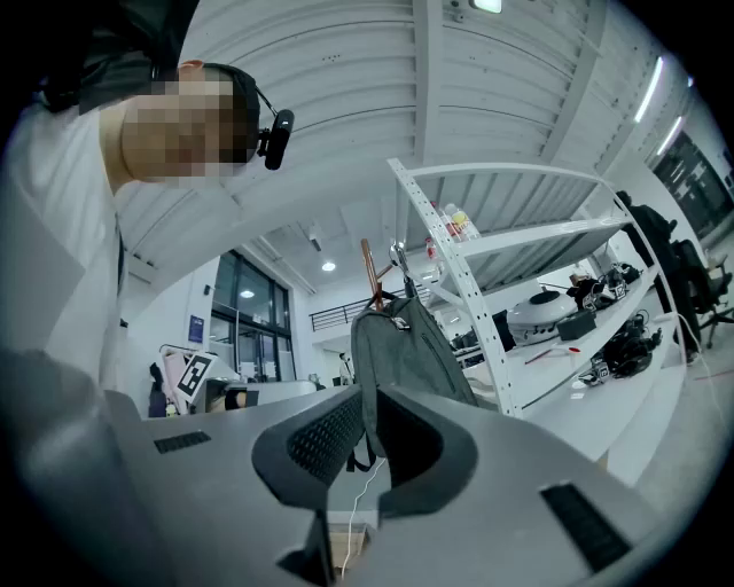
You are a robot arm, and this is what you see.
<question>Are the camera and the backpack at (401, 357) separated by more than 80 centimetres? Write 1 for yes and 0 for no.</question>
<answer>0</answer>
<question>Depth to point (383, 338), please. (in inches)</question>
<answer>Roughly 19 inches.</answer>
